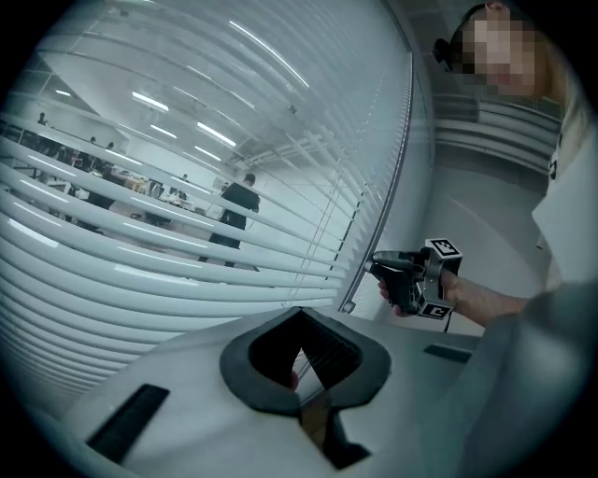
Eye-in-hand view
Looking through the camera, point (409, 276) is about 0.224 m away.
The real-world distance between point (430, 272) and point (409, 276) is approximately 0.039 m.
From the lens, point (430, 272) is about 0.199 m away.
